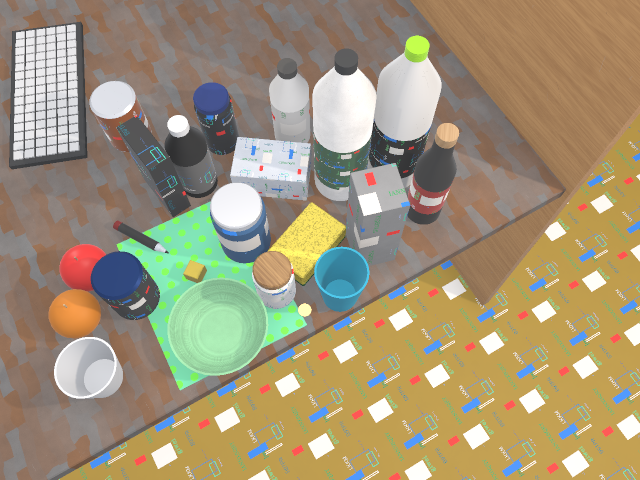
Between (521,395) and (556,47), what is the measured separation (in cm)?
93.5

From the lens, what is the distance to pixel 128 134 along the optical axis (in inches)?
36.14

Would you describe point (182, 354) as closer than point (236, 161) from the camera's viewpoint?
Yes

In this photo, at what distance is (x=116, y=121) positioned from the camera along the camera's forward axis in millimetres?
1003

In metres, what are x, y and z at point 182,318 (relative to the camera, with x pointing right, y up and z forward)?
(-0.210, -0.120, 0.951)

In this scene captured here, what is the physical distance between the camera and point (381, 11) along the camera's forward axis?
1.216 metres

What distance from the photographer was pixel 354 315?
1.632 meters

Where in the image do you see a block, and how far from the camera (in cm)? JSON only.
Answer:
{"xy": [195, 271], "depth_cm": 97.6}

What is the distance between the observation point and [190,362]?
917 mm

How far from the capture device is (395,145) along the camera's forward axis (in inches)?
36.70

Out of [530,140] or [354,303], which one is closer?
[354,303]

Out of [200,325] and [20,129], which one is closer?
[200,325]

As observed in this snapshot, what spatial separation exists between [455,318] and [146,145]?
1.001m

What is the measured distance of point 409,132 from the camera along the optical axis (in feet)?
2.945

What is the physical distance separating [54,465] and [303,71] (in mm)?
774

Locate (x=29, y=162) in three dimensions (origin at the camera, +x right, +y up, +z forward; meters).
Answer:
(-0.499, 0.133, 1.070)

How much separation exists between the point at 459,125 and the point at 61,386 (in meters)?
0.772

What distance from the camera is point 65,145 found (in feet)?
3.538
